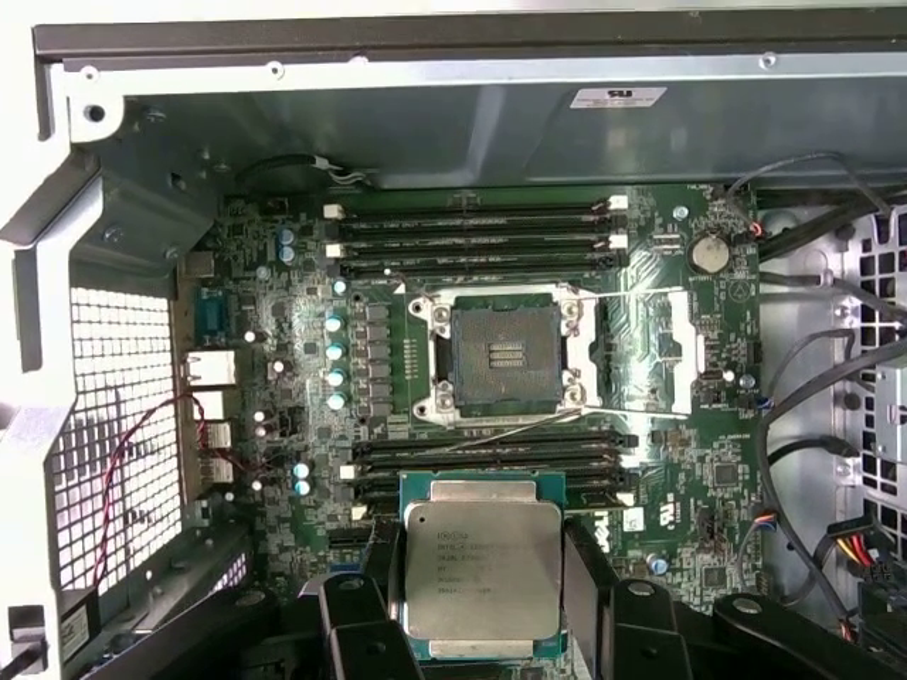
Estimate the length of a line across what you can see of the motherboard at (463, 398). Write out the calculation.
Physical span: about 29.1 cm
Opposite edges: (206, 398), (760, 398)
Span in pixels = 760 - 206 = 554 px
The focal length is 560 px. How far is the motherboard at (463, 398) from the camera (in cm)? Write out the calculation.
Distance from the camera = focal length * physical span / span in pixels = 560 * 29.1 / 554 = 29.4 cm
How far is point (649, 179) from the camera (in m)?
0.304
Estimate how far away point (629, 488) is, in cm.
29.5
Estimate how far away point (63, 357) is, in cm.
16.8
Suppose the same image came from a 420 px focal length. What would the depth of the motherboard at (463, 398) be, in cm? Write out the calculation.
Distance from the camera = focal length * physical span / span in pixels = 420 * 29.1 / 554 = 22.1 cm
